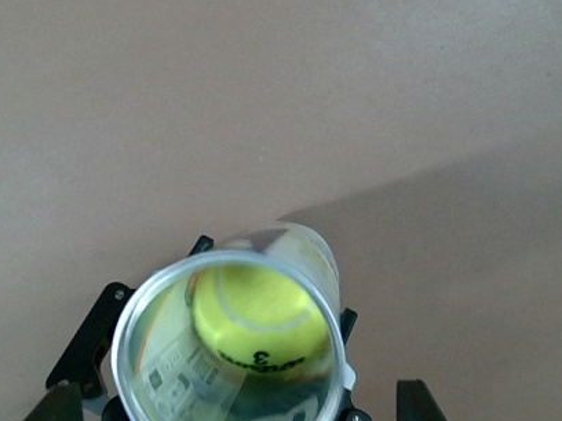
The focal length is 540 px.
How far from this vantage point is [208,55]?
0.362 meters

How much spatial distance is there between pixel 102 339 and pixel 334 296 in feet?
0.352

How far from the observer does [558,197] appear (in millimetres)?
360

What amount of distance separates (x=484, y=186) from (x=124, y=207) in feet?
0.823

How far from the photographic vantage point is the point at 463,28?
13.73 inches

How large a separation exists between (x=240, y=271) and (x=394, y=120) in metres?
0.194

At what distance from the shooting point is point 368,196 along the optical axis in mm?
368

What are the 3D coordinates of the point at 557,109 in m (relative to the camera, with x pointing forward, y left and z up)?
(0.352, -0.183, 0.067)

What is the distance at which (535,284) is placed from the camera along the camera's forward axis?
37.0 centimetres

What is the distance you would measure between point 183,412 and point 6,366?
0.960 ft

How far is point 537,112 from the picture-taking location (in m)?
0.353

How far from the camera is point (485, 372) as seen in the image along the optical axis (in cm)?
38.1

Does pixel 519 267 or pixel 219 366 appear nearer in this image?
pixel 219 366

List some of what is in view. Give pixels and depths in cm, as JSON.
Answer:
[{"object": "ball", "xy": [258, 312], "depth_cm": 21.3}, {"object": "can", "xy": [175, 416], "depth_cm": 17.2}]

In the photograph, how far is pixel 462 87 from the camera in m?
0.354

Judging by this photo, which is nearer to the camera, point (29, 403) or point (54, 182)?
point (54, 182)

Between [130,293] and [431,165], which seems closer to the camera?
[130,293]

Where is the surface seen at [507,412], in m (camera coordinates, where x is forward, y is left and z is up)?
(0.384, -0.162, -0.144)
